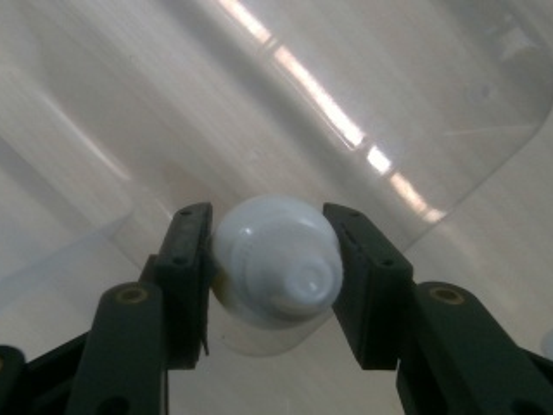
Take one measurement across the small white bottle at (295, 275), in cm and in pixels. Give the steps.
Real size ≈ 2.8 cm
Edges: (218, 275), (341, 275)
Size in the image = 341 − 218 = 123 px
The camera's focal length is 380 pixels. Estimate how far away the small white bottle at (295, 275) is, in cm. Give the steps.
Depth = focal length × real size ÷ size in the image = 380 × 2.8 ÷ 123 = 8.7 cm
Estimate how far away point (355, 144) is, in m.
0.152
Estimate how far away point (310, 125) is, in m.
0.151
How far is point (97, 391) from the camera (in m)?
0.049
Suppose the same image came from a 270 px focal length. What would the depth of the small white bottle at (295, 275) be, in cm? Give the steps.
Depth = focal length × real size ÷ size in the image = 270 × 2.8 ÷ 123 = 6.1 cm
